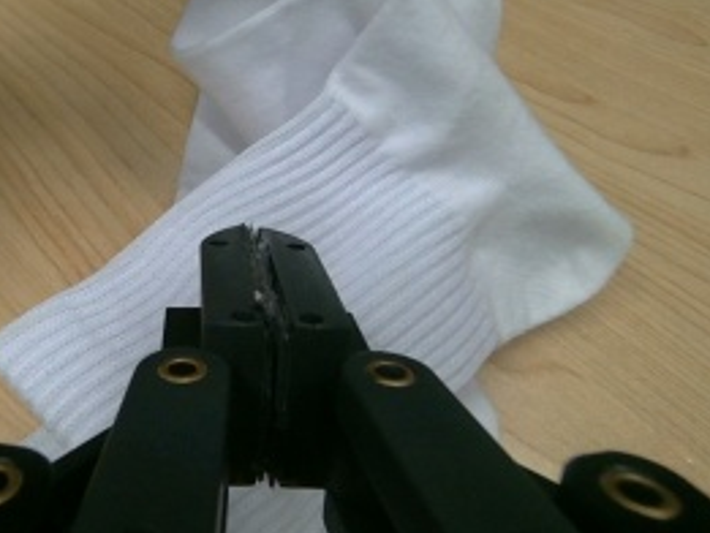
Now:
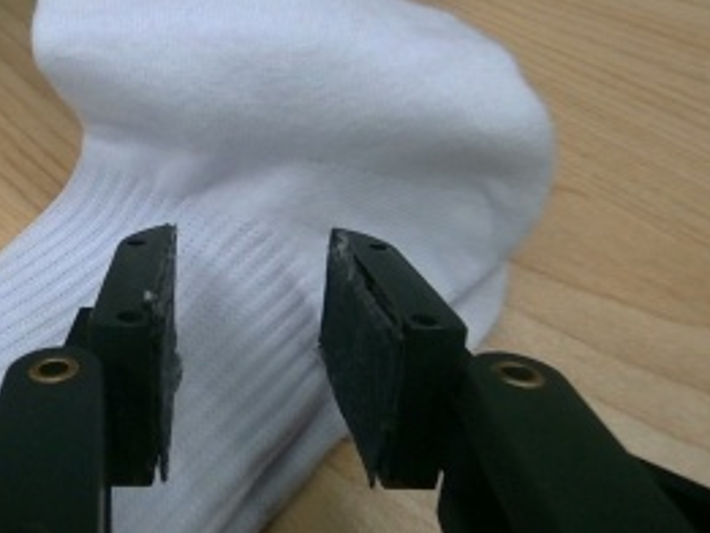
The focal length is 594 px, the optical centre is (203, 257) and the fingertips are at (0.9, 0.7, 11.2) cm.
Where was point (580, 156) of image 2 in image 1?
[582, 338]
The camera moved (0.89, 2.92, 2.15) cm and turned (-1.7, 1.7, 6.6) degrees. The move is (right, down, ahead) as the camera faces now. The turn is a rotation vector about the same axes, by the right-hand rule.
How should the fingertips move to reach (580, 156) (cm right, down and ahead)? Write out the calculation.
Same point in image 1: (582, 338)
Lens distortion: small
Without the rotation = (582, 338) rotated by (1.7, -1.7, -6.6) degrees = (562, 277)
Disparity in y = 277 - 156 = 121 px
Pixels from centre = 277 - 257 = 20 px
Depth = (focal length * move down - pixels from centre * move ahead) / disparity = (594 * 2.92 - 20 * 2.15) / 121 = (1734.48 - 43) / 121 = 1691.48 / 121 = 14.0 cm
Right of the camera = (x - centre x) * depth / focal length = (580 - 203) * 14.0 / 594 = 8.9 cm
Down from the camera = (y - centre y) * depth / focal length = (156 - 257) * 14.0 / 594 = -2.4 cm
From the fingertips = (right, down, depth) - fingertips = (8.9, -2.4, 14.0) - (0.9, 0.7, 11.2) = (8.0, -3.1, 2.8) cm
Is that point where the fingertips would close? no
